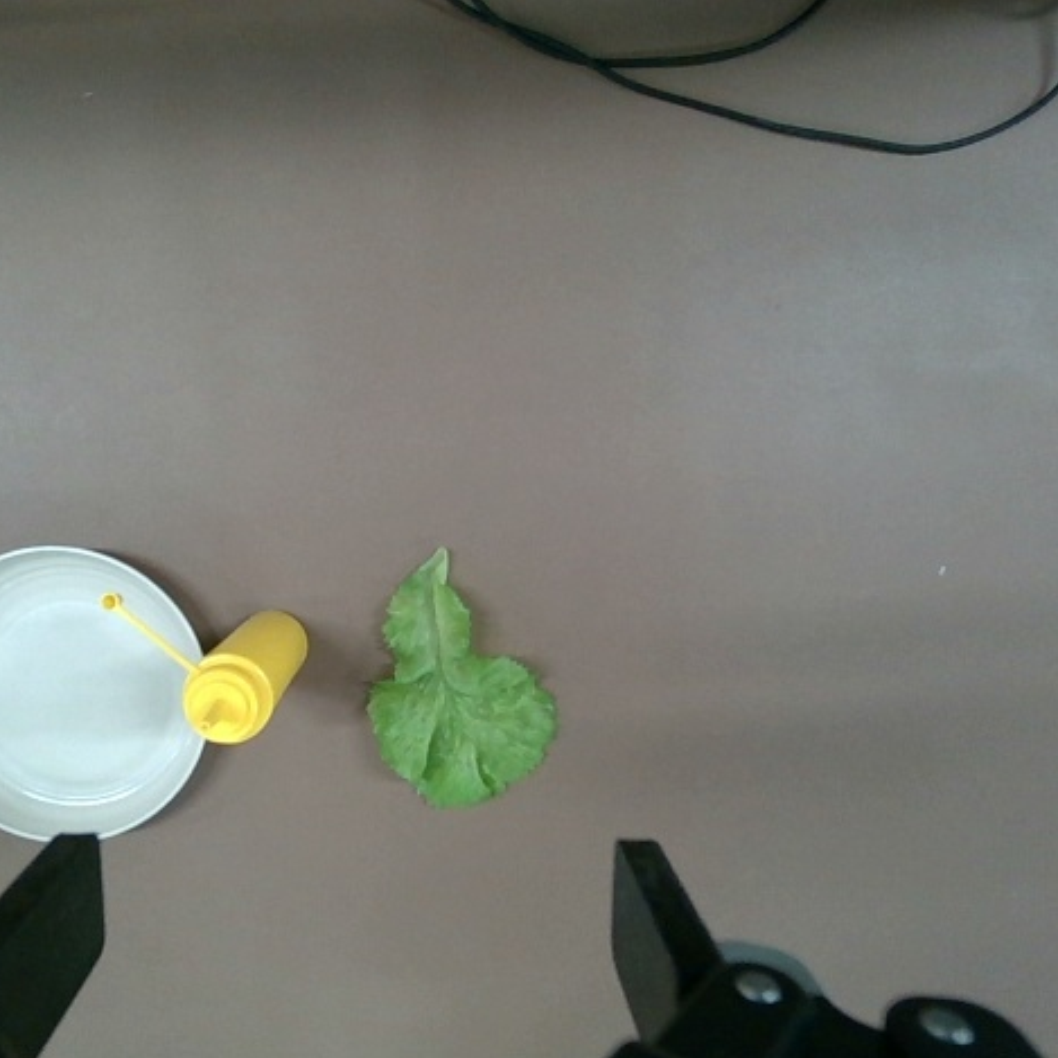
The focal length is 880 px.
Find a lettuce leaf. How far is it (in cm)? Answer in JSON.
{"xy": [456, 709], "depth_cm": 57.6}
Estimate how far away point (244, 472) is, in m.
0.577
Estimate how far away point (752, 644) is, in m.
0.584
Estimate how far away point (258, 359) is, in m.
0.570
